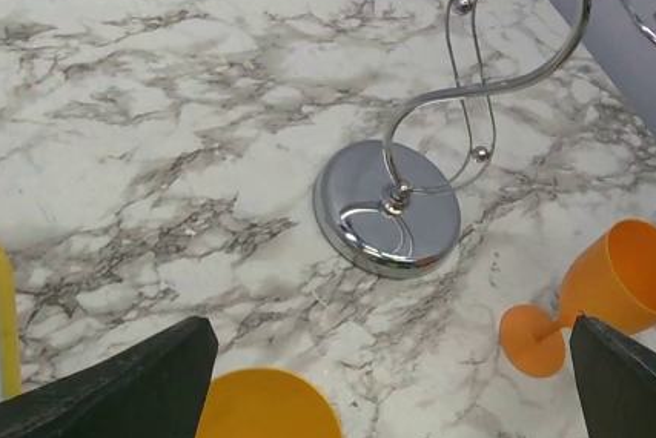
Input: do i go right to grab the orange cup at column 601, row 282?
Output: Yes.
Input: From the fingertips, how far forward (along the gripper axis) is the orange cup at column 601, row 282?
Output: Roughly 19.2 centimeters.
